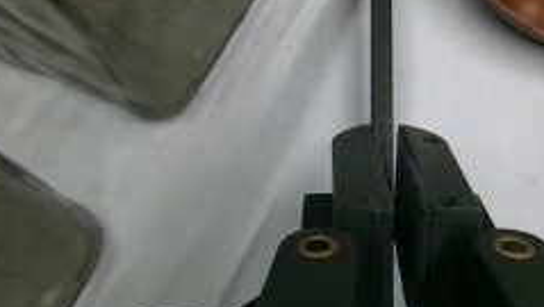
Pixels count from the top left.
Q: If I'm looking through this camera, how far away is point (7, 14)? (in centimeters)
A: Roughly 11.4 centimeters
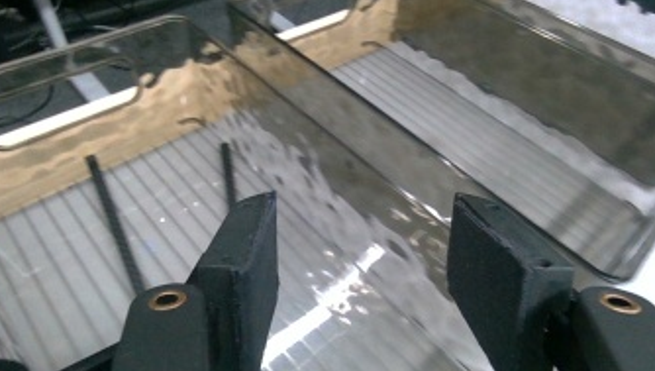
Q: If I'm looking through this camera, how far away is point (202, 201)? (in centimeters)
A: Roughly 25.4 centimeters
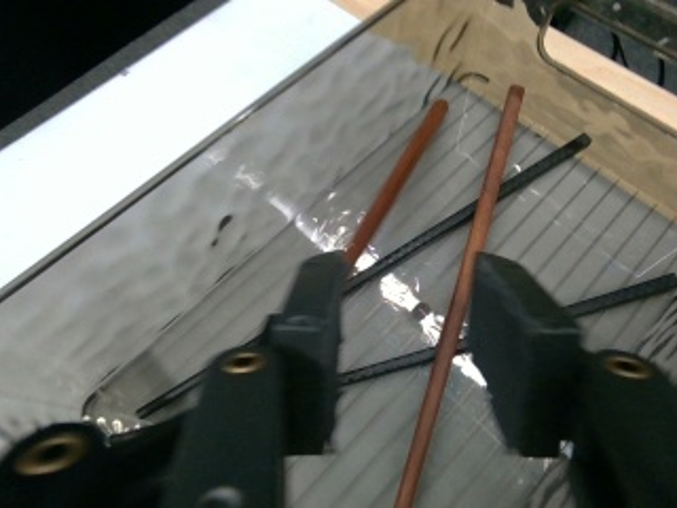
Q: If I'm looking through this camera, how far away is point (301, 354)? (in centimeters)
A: Roughly 7.1 centimeters
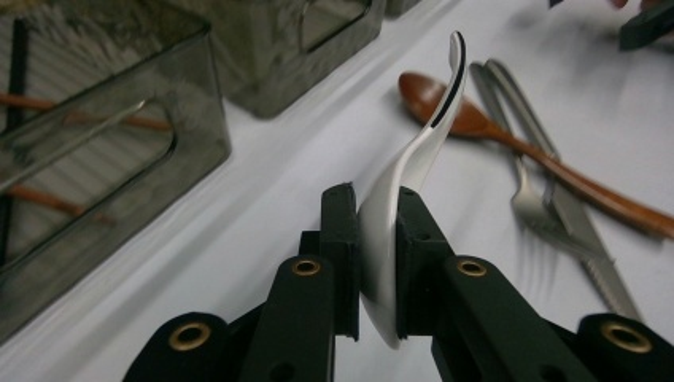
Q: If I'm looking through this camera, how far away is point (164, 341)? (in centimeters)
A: Roughly 5.4 centimeters
